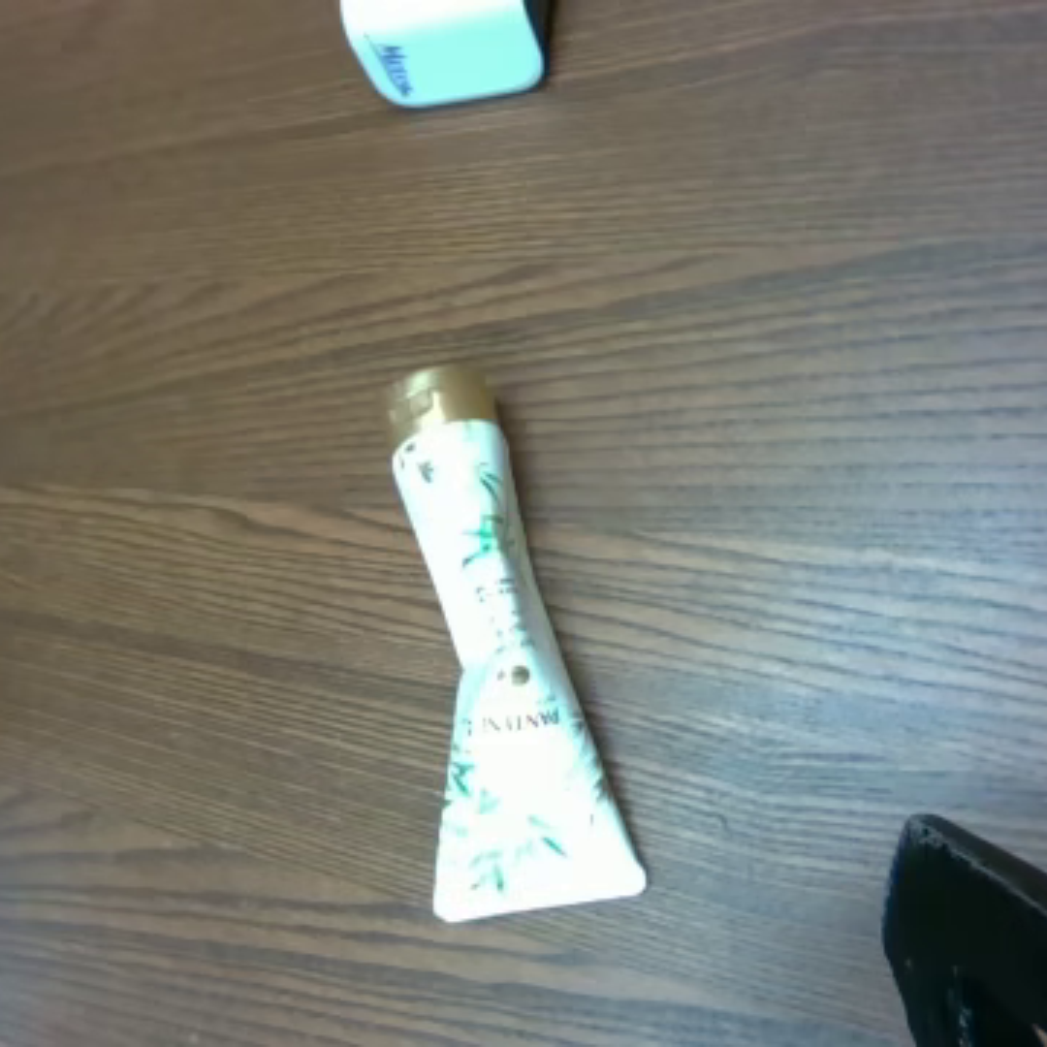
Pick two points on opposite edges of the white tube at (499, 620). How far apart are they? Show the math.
Actual span ~ 20.8 cm
Opposite edges: (463, 370), (541, 906)
Apparent span = sqrt((541 - 463)**2 + (906 - 370)**2) = 542 px
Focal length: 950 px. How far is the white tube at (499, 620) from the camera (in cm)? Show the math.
Depth = focal length * actual span / apparent span = 950 * 20.8 / 542 = 36.5 cm
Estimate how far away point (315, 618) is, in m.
0.438
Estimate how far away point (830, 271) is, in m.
0.370
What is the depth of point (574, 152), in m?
0.434
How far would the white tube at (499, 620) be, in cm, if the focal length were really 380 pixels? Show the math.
Depth = focal length * actual span / apparent span = 380 * 20.8 / 542 = 14.6 cm
